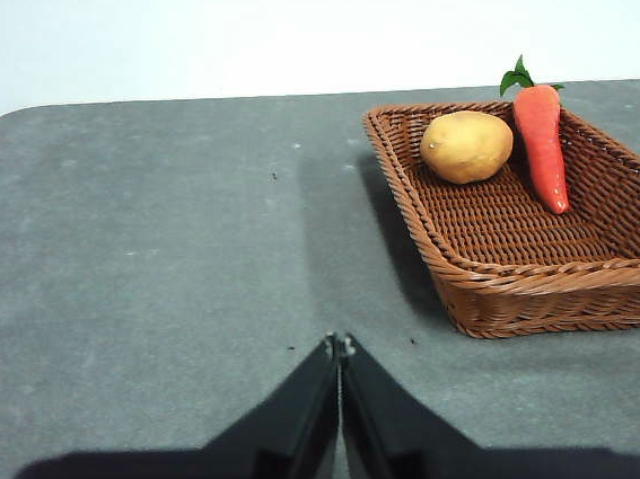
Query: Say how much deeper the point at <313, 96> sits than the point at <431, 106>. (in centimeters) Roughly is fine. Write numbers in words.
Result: twenty-five centimetres
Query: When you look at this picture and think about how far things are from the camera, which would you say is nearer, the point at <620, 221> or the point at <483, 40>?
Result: the point at <620, 221>
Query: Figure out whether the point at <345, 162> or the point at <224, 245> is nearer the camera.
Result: the point at <224, 245>
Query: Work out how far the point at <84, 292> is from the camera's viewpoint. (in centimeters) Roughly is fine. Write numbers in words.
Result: thirty-six centimetres
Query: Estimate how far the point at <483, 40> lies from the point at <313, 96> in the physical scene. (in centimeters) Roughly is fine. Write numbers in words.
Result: twenty-six centimetres
